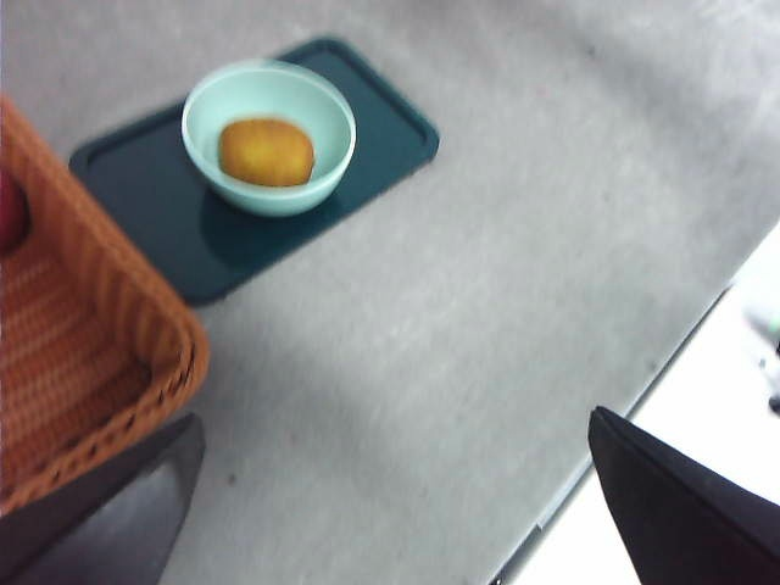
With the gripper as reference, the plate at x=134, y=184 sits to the left.
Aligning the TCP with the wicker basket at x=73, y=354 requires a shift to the left.
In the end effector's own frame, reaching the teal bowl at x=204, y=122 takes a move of 14.6 centimeters left, 4.5 centimeters up and 32.6 centimeters forward.
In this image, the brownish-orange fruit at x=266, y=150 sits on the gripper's left.
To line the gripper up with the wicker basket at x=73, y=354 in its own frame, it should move 20.6 centimeters left and 8.8 centimeters down.
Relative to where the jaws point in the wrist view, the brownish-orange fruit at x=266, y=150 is 2.8 centimeters up.
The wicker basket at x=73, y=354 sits 35.0 centimeters from the camera.
